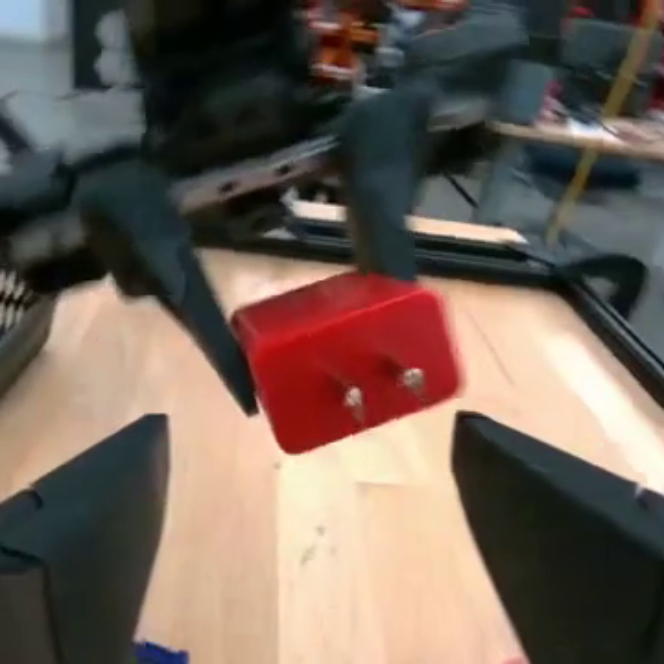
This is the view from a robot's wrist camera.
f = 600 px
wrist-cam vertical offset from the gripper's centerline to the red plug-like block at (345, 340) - Up: 0.8 cm.
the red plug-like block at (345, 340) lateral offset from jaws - Right: 1.0 cm.
